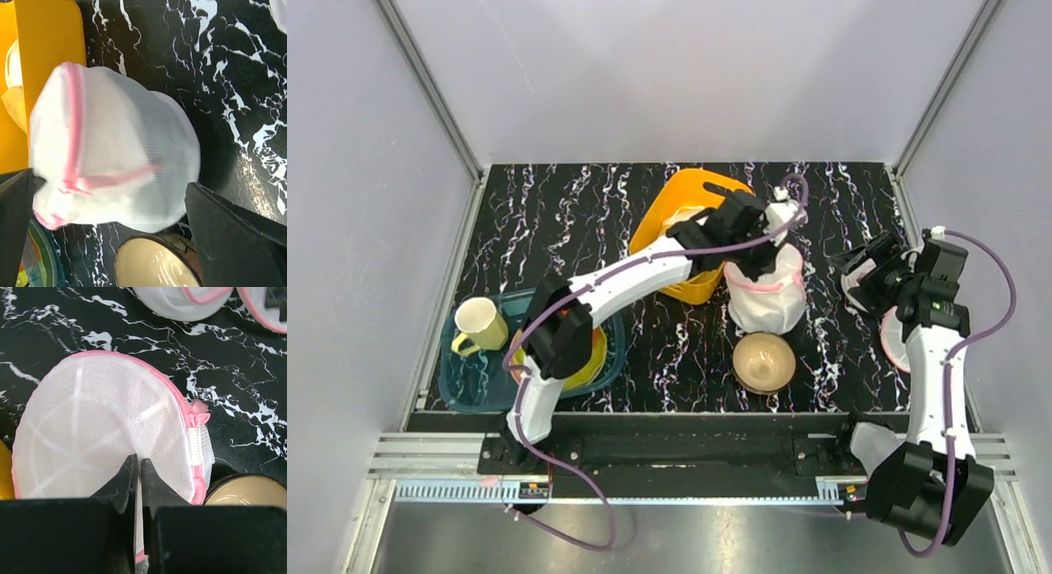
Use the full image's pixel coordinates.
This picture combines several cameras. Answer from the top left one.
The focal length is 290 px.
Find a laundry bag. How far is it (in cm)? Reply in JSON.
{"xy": [114, 159], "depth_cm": 23.0}
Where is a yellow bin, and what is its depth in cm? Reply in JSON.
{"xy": [29, 62], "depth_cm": 34.8}
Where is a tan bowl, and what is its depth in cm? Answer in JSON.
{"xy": [162, 282], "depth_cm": 36.4}
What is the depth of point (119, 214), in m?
0.25
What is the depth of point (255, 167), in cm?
27.9
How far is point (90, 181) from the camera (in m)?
0.23
